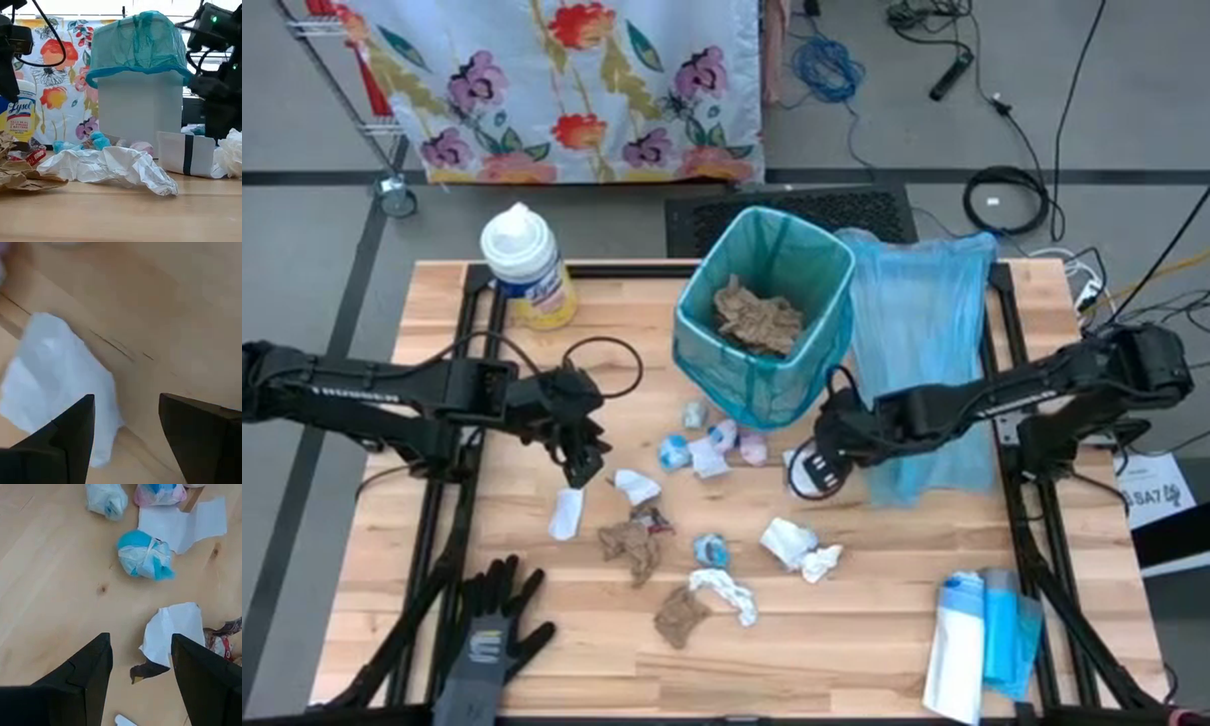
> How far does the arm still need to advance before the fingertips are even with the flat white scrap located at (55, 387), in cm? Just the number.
3.1
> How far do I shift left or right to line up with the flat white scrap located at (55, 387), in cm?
left: 4.4
